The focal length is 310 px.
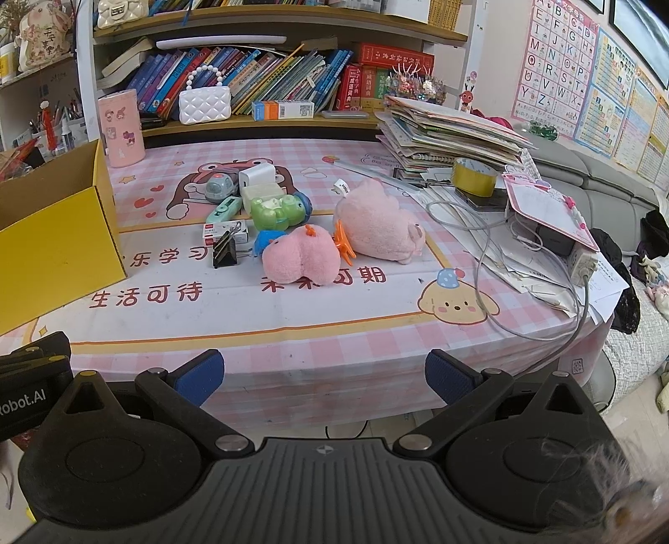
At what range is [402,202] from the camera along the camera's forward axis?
48.5 cm

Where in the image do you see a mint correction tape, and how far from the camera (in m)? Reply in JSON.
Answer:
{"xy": [225, 207], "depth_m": 0.397}

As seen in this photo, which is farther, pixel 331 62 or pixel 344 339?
pixel 331 62

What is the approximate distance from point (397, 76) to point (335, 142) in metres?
0.250

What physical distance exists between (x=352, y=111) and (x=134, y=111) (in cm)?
54.3

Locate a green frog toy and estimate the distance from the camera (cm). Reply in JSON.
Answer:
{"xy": [279, 213], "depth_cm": 36.9}

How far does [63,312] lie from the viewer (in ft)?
0.851

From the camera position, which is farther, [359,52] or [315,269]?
[359,52]

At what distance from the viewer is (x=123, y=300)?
0.934 feet

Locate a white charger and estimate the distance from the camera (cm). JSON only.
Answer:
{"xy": [256, 175], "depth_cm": 42.9}

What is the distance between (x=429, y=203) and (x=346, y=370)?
0.342m

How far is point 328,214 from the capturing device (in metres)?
0.437

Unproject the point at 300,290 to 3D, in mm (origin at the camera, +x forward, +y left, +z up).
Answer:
(321, 23, -13)

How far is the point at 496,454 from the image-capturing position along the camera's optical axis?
4.8cm

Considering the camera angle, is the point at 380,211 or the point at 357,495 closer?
the point at 357,495

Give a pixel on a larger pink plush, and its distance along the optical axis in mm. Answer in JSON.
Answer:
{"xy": [376, 228], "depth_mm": 330}

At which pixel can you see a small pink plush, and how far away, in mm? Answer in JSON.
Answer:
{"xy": [301, 260], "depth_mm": 308}

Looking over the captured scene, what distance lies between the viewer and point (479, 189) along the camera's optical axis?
19.32 inches

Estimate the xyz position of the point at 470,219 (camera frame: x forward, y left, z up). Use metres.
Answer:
(0.452, -0.235, 0.092)

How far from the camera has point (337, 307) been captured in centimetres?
30.8

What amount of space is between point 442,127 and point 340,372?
0.474m

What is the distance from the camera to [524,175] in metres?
0.488

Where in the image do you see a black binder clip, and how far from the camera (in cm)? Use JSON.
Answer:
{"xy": [224, 250], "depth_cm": 33.6}
